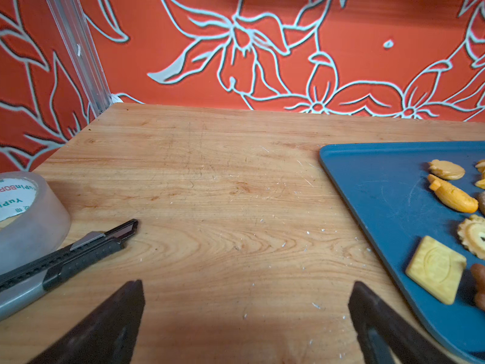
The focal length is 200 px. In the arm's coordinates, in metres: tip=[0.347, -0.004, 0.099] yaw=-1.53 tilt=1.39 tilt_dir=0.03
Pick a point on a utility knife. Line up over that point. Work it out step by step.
Utility knife: at (47, 268)
Where the gripper would land: (242, 350)
Offset right in the image: about -0.163 m
Offset up in the image: about 0.046 m
Image right, in the arm's axes = (cos(yaw), sin(yaw)) = (cos(-1.53), sin(-1.53)) = (0.041, -0.999)
Image up, in the arm's axes = (-sin(yaw), cos(yaw)) = (0.999, 0.041)
Move = offset right * image right + offset up * image up = -0.163 * (0.041, -0.999) + 0.046 * (0.999, 0.041) = (0.039, 0.165) m
Target = tip + move = (0.347, -0.004) + (0.039, 0.165) = (0.386, 0.161) m
Distance to move = sqrt(0.039^2 + 0.165^2) = 0.170 m
Lined up already (within 0.02 m)? 0.170 >= 0.02, so no
